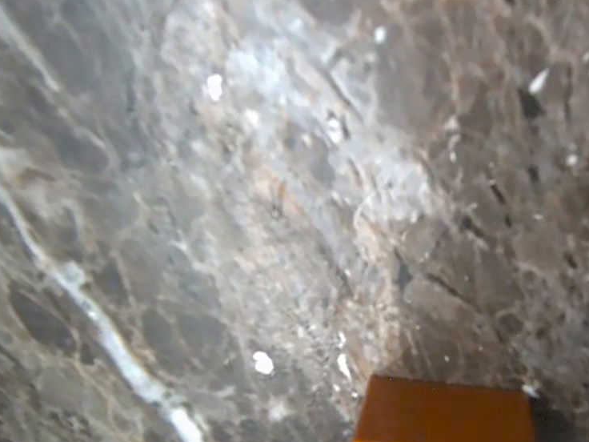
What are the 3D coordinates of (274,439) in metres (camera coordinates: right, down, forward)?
(-0.004, 0.044, 0.116)

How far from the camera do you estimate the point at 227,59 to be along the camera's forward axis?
9.4 cm

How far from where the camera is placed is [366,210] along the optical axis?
94mm

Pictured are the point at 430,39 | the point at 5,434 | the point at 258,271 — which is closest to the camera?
the point at 430,39

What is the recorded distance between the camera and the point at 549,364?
92mm

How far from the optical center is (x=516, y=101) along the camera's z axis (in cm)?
8.1

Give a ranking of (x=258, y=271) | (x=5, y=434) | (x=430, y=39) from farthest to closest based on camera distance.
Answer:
(x=5, y=434), (x=258, y=271), (x=430, y=39)

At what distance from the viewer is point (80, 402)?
126 mm

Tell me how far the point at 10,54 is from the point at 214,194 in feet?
0.122

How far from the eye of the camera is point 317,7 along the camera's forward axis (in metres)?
0.087

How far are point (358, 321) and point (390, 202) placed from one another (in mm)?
23

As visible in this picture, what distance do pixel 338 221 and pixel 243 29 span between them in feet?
0.103

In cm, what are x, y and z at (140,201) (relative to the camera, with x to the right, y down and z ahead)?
(-2.6, -0.2, 10.7)

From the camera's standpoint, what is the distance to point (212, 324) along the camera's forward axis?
0.111 metres

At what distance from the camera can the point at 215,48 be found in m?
0.094

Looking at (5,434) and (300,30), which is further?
(5,434)

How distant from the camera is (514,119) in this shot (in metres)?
0.082

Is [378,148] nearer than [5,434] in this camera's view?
Yes

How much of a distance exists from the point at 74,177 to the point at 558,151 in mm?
84

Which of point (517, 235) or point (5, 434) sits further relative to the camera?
point (5, 434)

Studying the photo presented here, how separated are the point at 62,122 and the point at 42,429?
6.7cm

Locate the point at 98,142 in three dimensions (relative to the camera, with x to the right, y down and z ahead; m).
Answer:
(-0.032, -0.011, 0.105)
